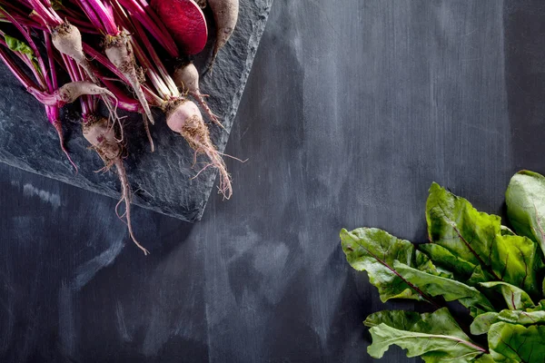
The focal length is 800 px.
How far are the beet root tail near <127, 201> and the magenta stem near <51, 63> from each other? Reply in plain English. Straight line: 13.7 centimeters.
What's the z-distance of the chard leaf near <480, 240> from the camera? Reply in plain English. Maybe 72.1 centimeters.
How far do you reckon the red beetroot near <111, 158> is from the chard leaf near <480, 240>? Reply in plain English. Somewhere around 33.6 centimeters.
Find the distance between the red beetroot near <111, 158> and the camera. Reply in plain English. Around 70.0 centimeters.
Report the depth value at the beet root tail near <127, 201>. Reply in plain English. That's 71.6 centimeters.
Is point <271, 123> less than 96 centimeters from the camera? yes
